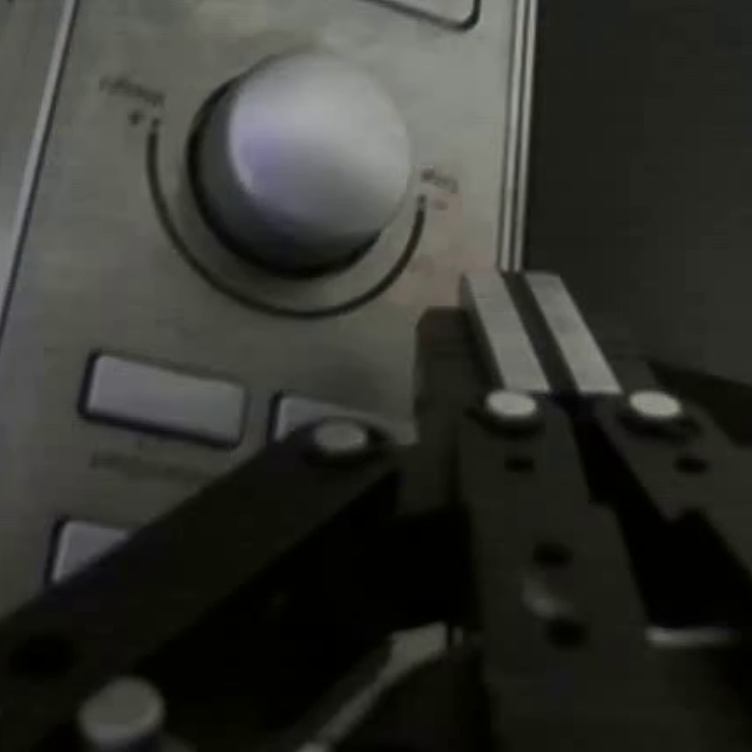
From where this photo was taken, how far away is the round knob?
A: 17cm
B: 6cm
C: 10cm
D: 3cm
A
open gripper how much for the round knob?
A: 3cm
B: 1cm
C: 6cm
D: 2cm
A
